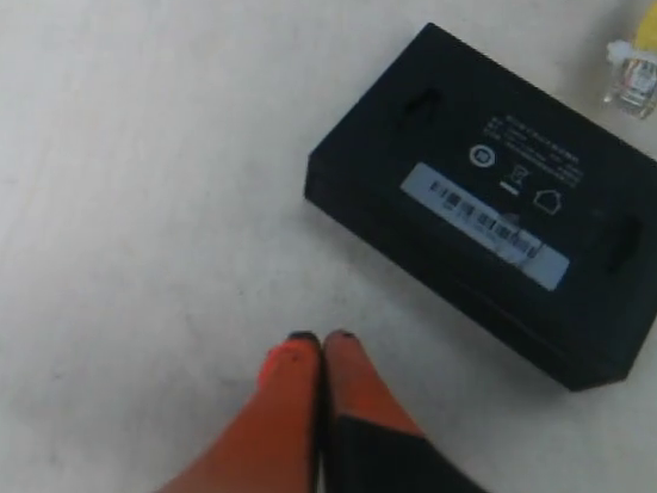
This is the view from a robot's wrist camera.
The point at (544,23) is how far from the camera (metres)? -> 0.184
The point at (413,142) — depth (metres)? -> 0.136
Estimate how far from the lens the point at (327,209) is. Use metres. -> 0.149
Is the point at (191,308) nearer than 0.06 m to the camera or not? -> No.
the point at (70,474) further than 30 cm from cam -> No.
